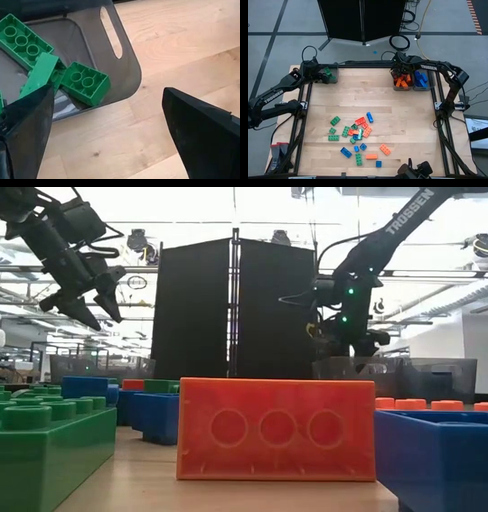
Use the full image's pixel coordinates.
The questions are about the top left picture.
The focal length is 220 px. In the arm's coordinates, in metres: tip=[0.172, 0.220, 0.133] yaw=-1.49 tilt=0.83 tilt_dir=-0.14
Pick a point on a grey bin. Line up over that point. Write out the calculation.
Grey bin: at (124, 76)
Spot straight below the gripper: (70, 136)
Offset right in the picture ≈ 0.042 m
Offset up in the picture ≈ 0.050 m
Picture right, in the arm's axes = (cos(yaw), sin(yaw)) = (cos(-1.49), sin(-1.49)) = (0.081, -0.997)
Picture up, in the arm's axes = (-sin(yaw), cos(yaw)) = (0.997, 0.081)
Move = offset right * picture right + offset up * picture up = 0.042 * (0.081, -0.997) + 0.050 * (0.997, 0.081) = (0.053, -0.038) m
Target = tip + move = (0.172, 0.220) + (0.053, -0.038) = (0.225, 0.182) m
Distance to move = sqrt(0.053^2 + (-0.038)^2) = 0.065 m
Already lined up (within 0.02 m)? 0.065 >= 0.02, so no
